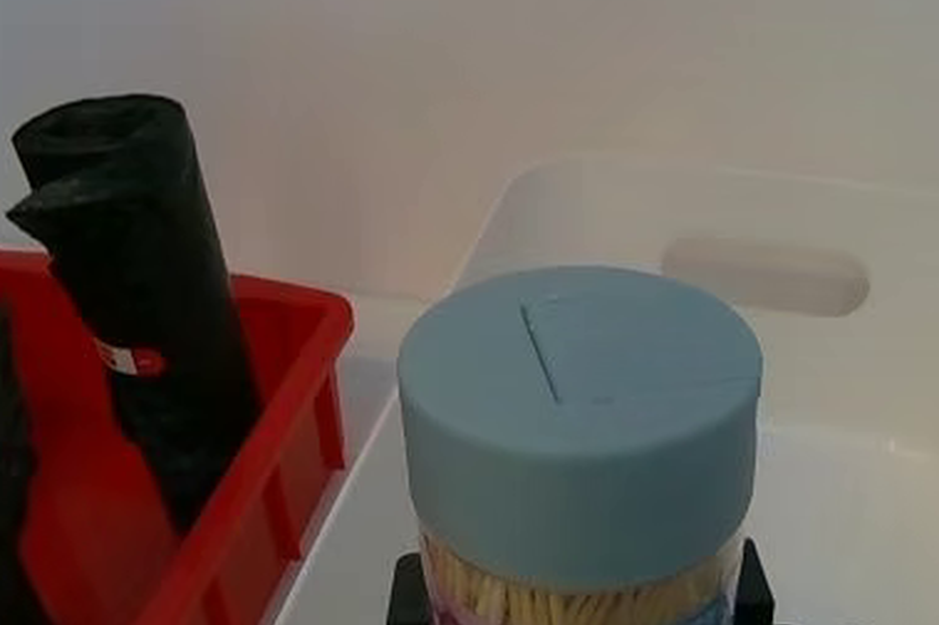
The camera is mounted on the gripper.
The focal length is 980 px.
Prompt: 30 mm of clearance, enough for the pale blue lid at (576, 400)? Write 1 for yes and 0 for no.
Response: 0

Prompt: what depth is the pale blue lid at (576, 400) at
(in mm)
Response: The camera is separated from the pale blue lid at (576, 400) by 112 mm.

